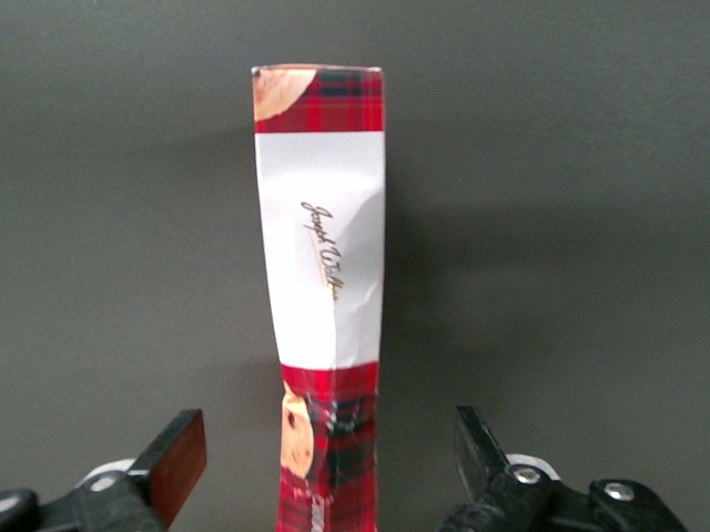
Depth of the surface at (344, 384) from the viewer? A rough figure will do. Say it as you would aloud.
one hundred forty-seven millimetres
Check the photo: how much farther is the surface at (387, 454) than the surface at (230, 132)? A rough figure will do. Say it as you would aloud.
thirty-four millimetres
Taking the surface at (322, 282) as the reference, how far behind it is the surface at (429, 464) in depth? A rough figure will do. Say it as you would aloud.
ninety-six millimetres
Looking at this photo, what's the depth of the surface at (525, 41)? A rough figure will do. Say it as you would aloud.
two hundred five millimetres
